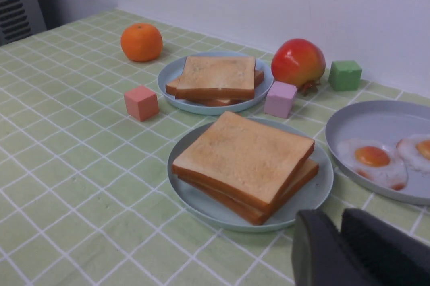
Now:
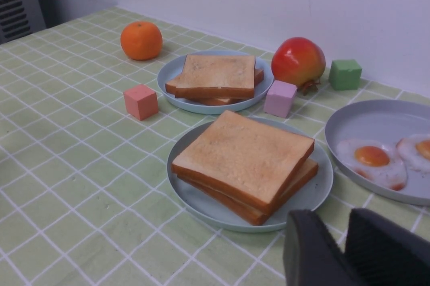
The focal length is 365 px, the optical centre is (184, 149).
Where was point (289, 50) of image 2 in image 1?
[289, 52]
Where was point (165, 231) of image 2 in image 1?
[166, 231]
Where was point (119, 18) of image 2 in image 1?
[120, 20]
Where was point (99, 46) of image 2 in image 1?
[100, 48]
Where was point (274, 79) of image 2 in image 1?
[274, 80]
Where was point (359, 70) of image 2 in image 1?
[359, 71]
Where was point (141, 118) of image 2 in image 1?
[141, 119]
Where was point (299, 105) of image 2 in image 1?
[299, 105]
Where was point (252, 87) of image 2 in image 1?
[252, 88]
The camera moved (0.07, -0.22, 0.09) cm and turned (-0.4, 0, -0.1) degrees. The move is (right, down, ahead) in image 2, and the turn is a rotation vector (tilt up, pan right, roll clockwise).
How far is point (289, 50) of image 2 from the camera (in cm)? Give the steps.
Match in image 1: (289, 52)
Lens distortion: small
Corrected for the turn = (289, 52) rotated by (0.4, 0, 0.1) degrees = (289, 49)
Disparity in y = 49 - 50 = -1 px, too small to triangulate
Depth ≈ 52.3 cm
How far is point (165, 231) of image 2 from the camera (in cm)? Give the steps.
Match in image 1: (166, 231)
Lens distortion: small
Corrected for the turn = (166, 231) rotated by (0.4, 0, 0.1) degrees = (166, 228)
Disparity in y = 228 - 231 = -3 px, too small to triangulate
Depth ≈ 37.4 cm
